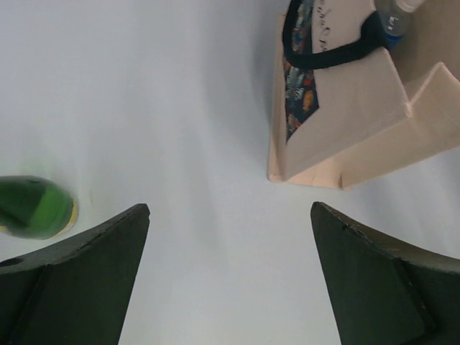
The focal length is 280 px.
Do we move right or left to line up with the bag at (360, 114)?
Right
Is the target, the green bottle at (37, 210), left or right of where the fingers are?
Left
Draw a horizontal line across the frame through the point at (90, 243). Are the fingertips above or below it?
Above
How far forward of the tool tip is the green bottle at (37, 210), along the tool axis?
About 0.069 m
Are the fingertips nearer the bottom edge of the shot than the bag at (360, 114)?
Yes
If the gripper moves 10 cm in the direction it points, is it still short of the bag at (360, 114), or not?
Yes
